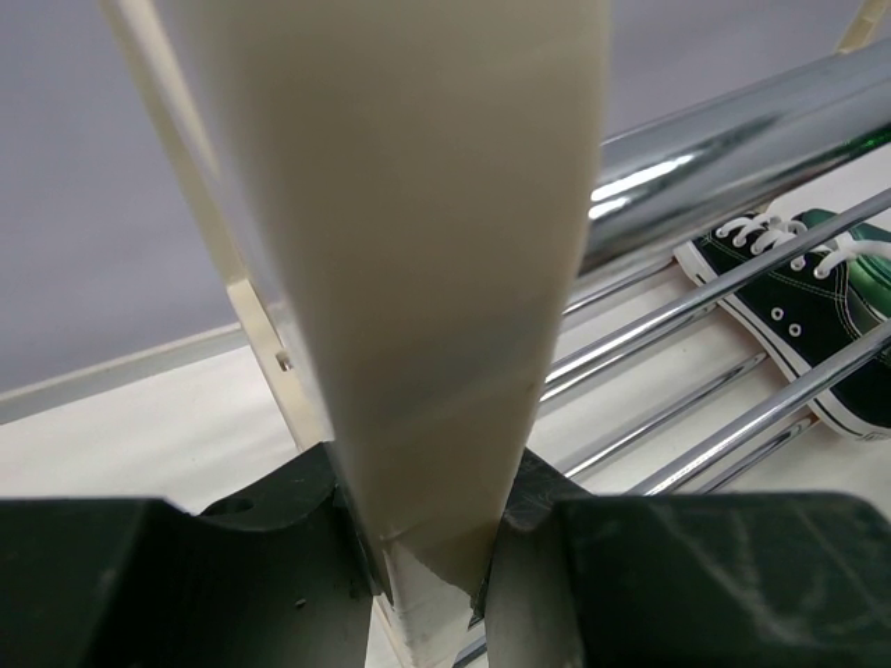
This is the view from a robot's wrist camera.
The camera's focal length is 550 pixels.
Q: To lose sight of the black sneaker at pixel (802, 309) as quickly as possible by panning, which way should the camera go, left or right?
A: left
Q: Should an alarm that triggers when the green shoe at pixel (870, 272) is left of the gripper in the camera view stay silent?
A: yes
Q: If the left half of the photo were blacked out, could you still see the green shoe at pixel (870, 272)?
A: yes
